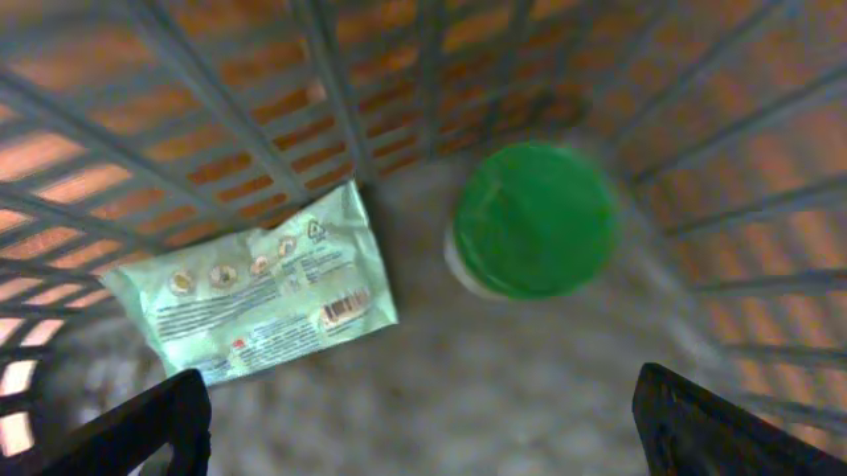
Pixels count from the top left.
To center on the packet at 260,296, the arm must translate left.
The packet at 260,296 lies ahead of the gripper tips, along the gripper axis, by 110 millimetres.
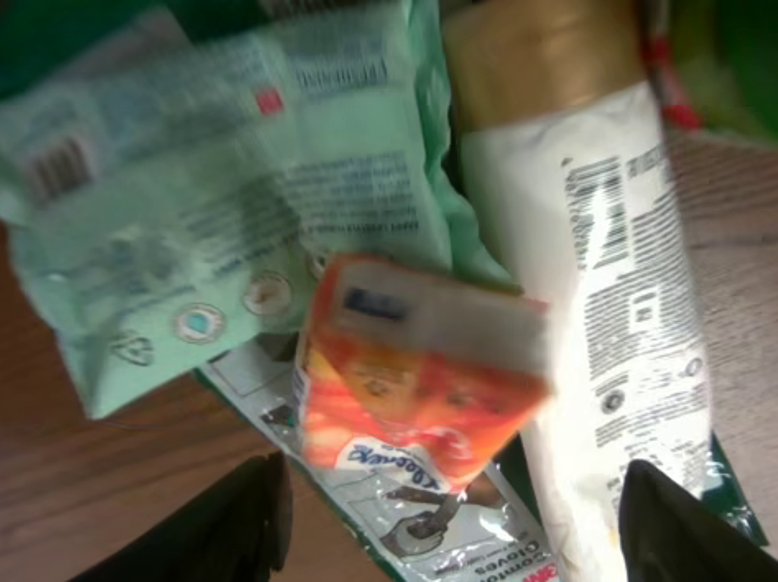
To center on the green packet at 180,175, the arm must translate left.
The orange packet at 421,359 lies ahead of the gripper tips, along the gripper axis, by 23 millimetres.
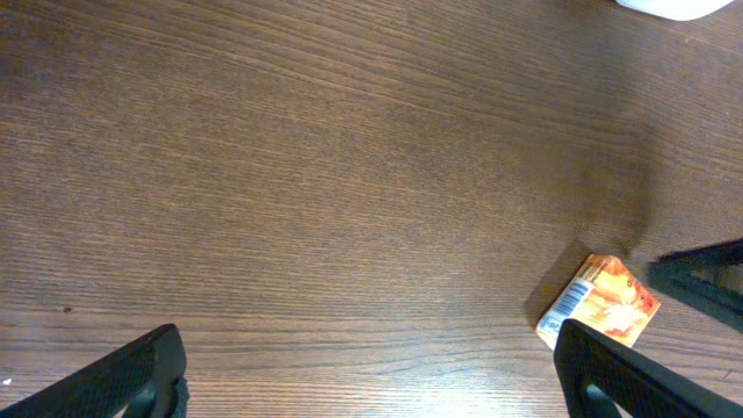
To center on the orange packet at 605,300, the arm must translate right.
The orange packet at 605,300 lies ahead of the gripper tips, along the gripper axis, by 126 millimetres.
